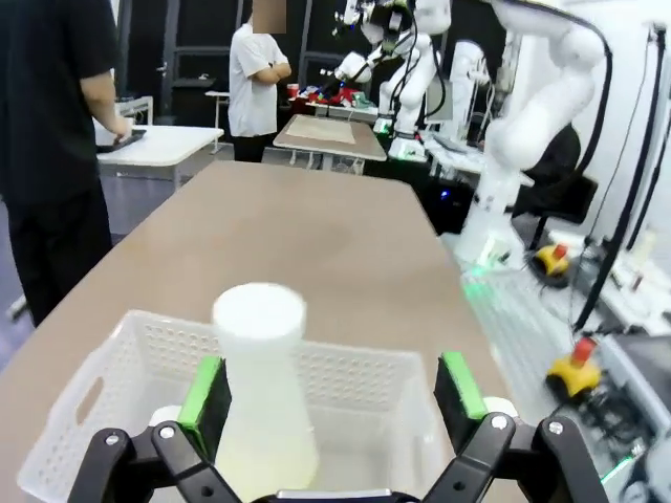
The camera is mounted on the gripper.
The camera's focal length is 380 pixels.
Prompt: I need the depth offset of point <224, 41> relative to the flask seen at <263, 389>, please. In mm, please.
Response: ~4178 mm

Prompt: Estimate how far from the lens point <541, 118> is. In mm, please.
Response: ~780 mm

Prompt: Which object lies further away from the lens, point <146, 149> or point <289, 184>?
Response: point <146, 149>

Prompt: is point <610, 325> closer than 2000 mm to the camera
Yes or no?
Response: yes

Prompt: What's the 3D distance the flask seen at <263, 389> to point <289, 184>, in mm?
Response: ~806 mm

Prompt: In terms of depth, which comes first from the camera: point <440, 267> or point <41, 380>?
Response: point <41, 380>

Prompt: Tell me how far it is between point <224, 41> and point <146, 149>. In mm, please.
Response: ~4193 mm

